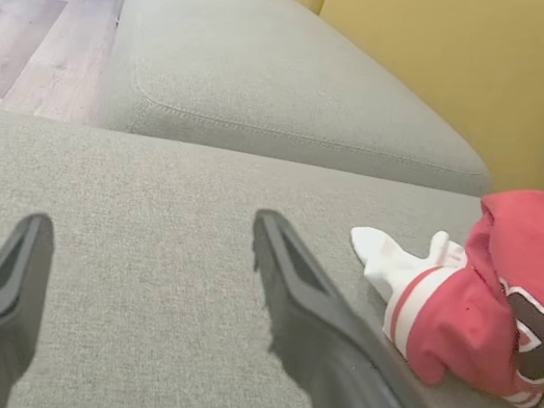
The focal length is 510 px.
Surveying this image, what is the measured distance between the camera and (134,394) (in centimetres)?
23.1

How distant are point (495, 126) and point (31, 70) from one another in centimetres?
111.7

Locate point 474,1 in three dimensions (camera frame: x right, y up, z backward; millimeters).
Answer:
(346, 353, -950)

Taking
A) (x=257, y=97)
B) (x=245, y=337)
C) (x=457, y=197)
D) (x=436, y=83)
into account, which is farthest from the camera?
(x=436, y=83)

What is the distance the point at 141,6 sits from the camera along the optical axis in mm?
996

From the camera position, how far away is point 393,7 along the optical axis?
3.855 feet

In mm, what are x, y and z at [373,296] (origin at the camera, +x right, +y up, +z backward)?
(60, -57, -350)

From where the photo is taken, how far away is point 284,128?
2.194 ft

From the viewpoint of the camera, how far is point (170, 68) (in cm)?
68.7

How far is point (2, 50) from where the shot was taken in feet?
4.393

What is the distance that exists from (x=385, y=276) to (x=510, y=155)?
576mm

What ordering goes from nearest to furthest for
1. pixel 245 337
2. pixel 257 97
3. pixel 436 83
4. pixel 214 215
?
pixel 245 337 < pixel 214 215 < pixel 257 97 < pixel 436 83

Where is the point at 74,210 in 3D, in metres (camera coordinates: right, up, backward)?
(-0.128, -0.006, -0.319)

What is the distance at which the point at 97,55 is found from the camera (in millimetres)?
1538

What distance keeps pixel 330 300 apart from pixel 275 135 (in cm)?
58.4

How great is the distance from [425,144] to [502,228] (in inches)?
18.90

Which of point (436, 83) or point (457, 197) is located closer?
point (457, 197)

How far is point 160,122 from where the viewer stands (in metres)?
0.620

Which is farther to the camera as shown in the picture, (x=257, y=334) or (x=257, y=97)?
(x=257, y=97)

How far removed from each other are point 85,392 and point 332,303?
6.95 inches

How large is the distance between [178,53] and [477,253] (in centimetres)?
54.3

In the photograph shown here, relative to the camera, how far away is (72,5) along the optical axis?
1.885 meters
